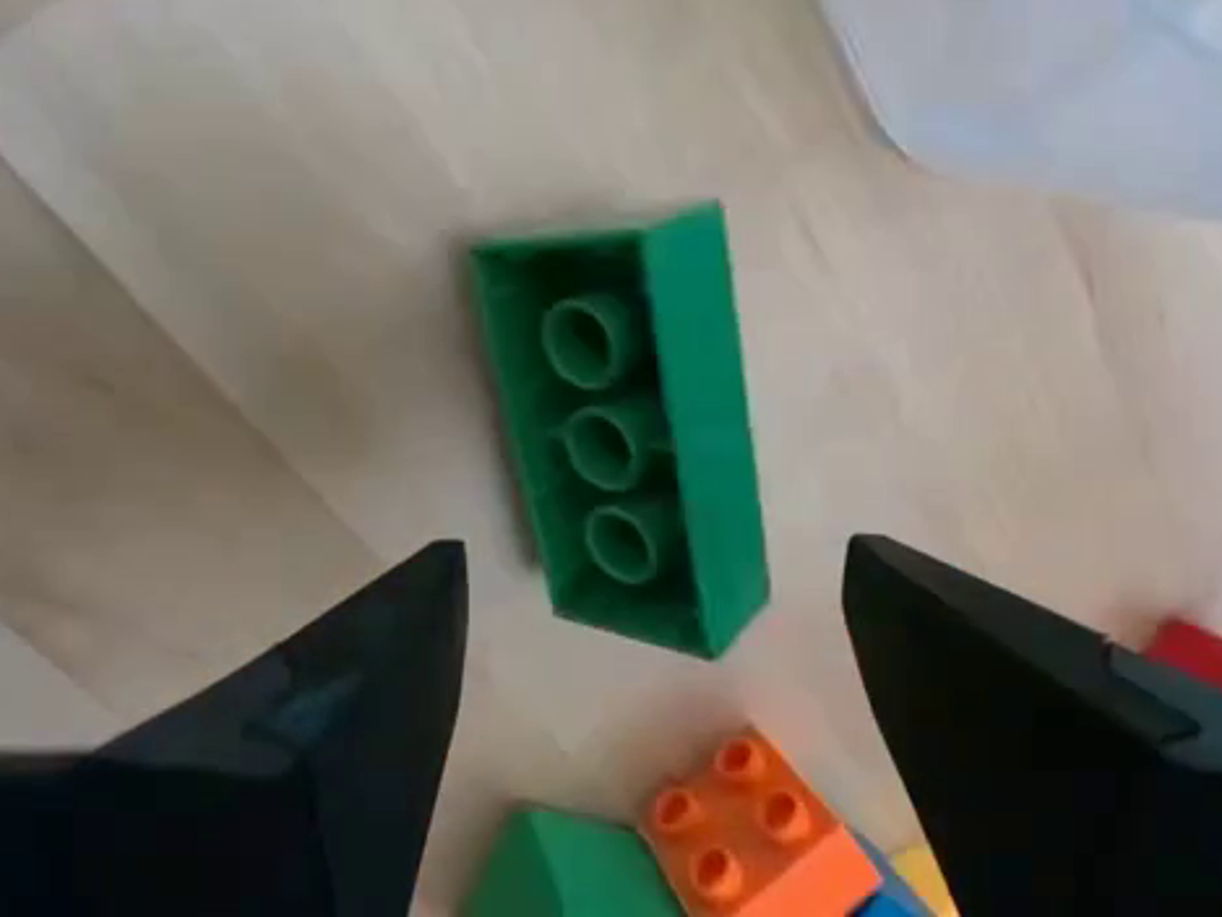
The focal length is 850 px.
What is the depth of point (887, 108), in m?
0.146
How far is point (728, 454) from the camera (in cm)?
12.1
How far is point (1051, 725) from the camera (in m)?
0.067
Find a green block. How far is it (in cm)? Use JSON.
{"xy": [605, 300], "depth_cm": 11.4}
